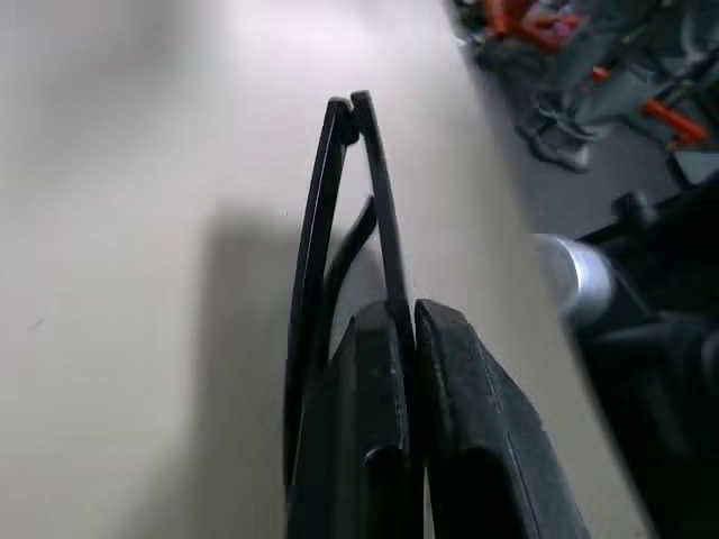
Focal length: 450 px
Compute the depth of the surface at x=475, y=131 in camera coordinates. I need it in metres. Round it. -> Along the camera's viewing axis, the surface at x=475, y=131 is 0.23 metres out.
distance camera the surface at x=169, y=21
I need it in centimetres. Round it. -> The z-distance from the camera to the surface at x=169, y=21 is 19 centimetres.
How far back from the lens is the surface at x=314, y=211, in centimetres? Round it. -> From where the picture was taken, the surface at x=314, y=211 is about 13 centimetres away.
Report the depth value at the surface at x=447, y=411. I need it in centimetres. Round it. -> In this image, the depth of the surface at x=447, y=411 is roughly 6 centimetres.
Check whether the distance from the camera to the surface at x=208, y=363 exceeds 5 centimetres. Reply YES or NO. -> YES
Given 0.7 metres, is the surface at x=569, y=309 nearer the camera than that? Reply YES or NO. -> YES
